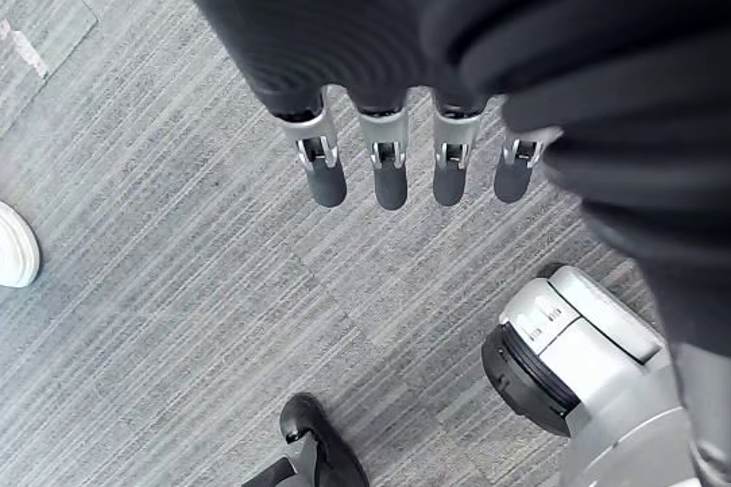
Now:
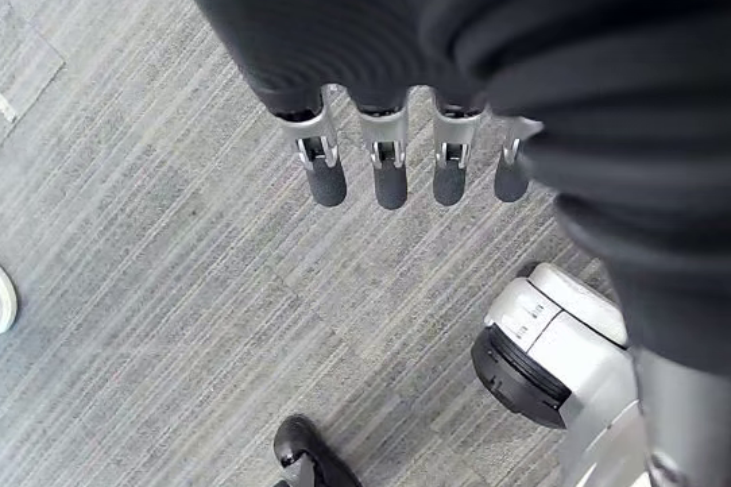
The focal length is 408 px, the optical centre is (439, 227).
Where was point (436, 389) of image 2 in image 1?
[444, 381]
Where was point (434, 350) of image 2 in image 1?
[446, 342]
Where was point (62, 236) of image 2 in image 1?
[87, 196]
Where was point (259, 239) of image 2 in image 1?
[280, 216]
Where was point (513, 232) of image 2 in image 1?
[537, 231]
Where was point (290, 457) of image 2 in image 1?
[295, 434]
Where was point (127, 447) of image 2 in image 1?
[138, 408]
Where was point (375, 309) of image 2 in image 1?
[390, 296]
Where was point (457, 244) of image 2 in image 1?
[479, 238]
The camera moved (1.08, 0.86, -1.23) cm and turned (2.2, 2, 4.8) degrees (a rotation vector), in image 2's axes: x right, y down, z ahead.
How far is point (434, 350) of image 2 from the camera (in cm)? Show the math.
In image 1: (446, 342)
Lens distortion: small
Without the rotation = (446, 342) rotated by (-2.2, -2, -4.8) degrees = (442, 359)
Disparity in y = 359 - 350 = 9 px, too small to triangulate
Depth by eye ≈ 53.3 cm
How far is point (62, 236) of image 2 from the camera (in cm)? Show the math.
In image 1: (87, 196)
Lens distortion: small
Without the rotation = (87, 196) rotated by (-2.2, -2, -4.8) degrees = (61, 242)
Disparity in y = 242 - 236 = 6 px, too small to triangulate
Depth by eye ≈ 58.3 cm
